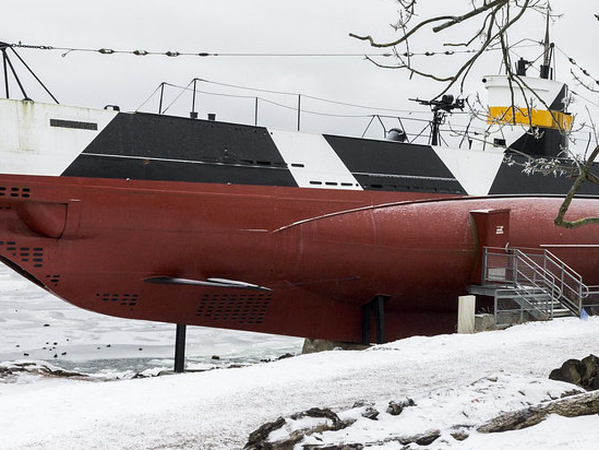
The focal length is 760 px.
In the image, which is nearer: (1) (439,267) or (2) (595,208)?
(1) (439,267)

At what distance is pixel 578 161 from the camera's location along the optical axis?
21.1 ft

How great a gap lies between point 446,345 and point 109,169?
671 centimetres

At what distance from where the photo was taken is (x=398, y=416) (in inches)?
265

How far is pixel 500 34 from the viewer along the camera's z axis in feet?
18.7

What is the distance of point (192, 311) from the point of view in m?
14.6

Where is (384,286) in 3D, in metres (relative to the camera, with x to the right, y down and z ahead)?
(1.79, 1.28, 15.95)

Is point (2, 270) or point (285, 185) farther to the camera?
point (2, 270)

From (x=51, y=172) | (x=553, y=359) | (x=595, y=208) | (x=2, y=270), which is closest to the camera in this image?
(x=553, y=359)

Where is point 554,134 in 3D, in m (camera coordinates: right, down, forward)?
(6.81, -2.39, 19.84)

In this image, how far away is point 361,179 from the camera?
53.0 feet

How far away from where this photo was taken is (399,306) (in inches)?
662

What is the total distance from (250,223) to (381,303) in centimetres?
349

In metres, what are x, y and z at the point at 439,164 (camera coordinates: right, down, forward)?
(3.22, -1.39, 17.30)

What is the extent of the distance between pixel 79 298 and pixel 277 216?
395cm

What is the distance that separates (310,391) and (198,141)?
22.9ft

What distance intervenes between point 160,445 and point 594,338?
7416 millimetres

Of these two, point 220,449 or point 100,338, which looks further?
point 100,338

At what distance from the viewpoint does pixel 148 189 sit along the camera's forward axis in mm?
13936

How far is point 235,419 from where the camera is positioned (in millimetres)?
8032

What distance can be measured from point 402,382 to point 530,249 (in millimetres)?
9239

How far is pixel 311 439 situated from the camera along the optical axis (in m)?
6.24

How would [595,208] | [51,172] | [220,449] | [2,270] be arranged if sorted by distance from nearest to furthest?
1. [220,449]
2. [51,172]
3. [595,208]
4. [2,270]
